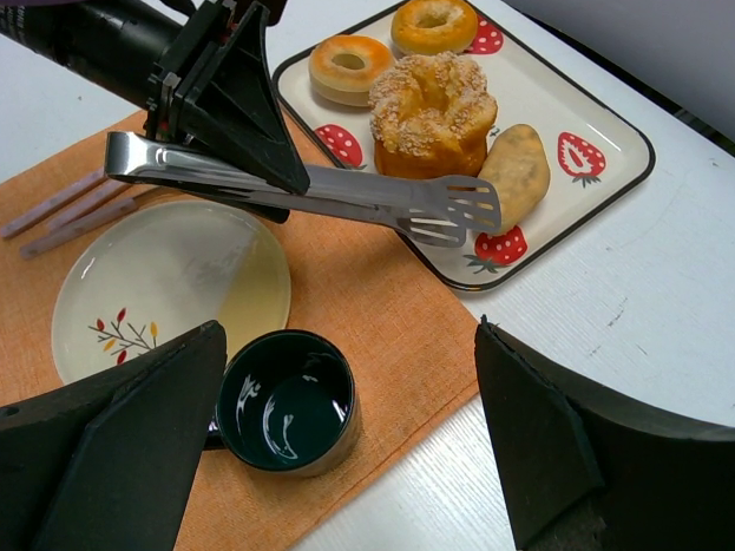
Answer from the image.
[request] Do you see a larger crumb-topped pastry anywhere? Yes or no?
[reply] Yes
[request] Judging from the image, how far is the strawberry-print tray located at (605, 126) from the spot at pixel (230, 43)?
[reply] 38.6 cm
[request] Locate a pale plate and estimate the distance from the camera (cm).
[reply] (170, 288), 40.9 cm
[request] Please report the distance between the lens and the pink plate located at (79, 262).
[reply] Not found
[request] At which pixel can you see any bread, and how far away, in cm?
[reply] (513, 169), 40.8 cm
